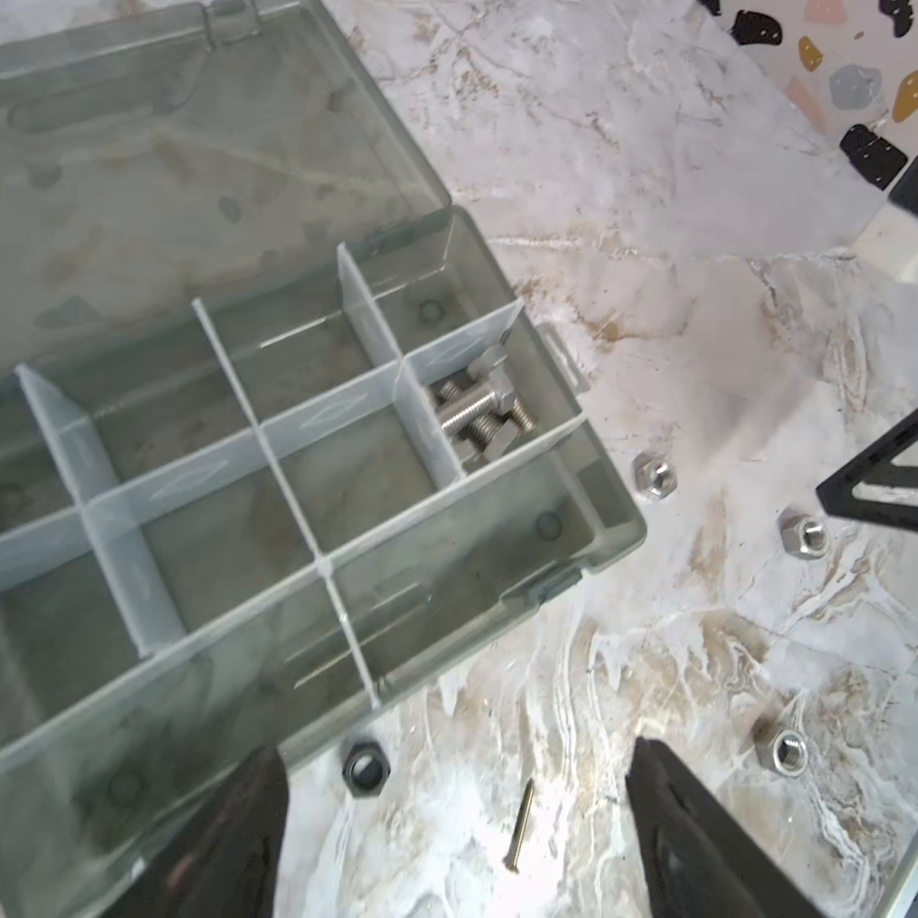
With a horizontal ruler's zero at the left edge of the photo, which has the larger reading, the black nut @ (366, 763) or the silver nut @ (804, 533)?
a. the black nut
b. the silver nut
b
If you stood in front of the camera facing into its lens, which hand would be on the side of the silver nut @ (804, 533): right or left?
a. right
b. left
b
